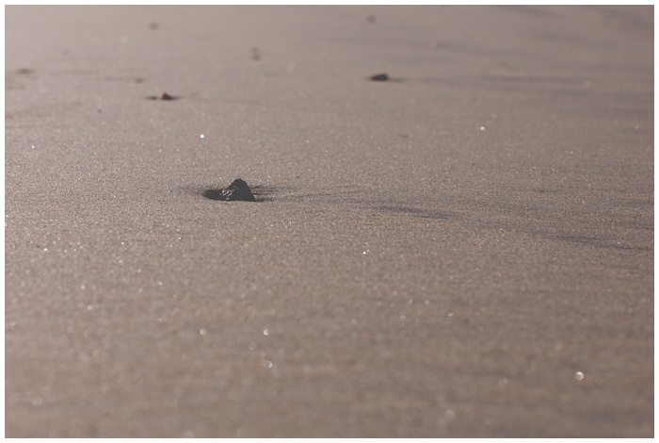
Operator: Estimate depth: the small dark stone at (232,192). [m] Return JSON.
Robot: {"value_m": 0.776}
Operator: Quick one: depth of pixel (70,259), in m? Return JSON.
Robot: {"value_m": 0.674}
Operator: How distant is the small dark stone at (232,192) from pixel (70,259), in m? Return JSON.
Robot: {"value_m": 0.130}
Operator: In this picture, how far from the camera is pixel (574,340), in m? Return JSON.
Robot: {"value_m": 0.608}
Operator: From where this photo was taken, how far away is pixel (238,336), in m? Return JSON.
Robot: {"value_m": 0.605}
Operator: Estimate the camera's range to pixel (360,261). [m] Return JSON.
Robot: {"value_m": 0.680}
